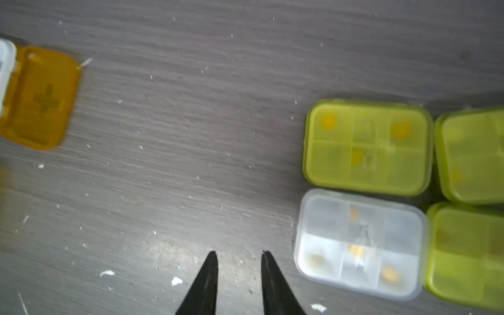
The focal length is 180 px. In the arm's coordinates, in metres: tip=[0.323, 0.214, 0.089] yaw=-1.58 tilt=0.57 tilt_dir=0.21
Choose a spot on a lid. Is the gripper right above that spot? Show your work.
Lid: pixel (361, 237)
Going straight down, the gripper lands at: (256, 222)
Offset right in the image ≈ 0.083 m
Offset up in the image ≈ -0.003 m
Image right, in the arm's axes = (cos(yaw), sin(yaw)) = (cos(-1.58), sin(-1.58)) = (-0.009, -1.000)
Image up, in the arm's axes = (-sin(yaw), cos(yaw)) = (1.000, -0.009)
Move = offset right × image right + offset up × image up = 0.083 × (-0.009, -1.000) + (-0.003) × (1.000, -0.009) = (-0.004, -0.083) m
Target = tip + move = (0.323, 0.214) + (-0.004, -0.083) = (0.319, 0.131) m
Length of the move = √((-0.004)² + (-0.083)²) = 0.083 m
Lined up (within 0.02 m)? 0.083 ≥ 0.02, so no
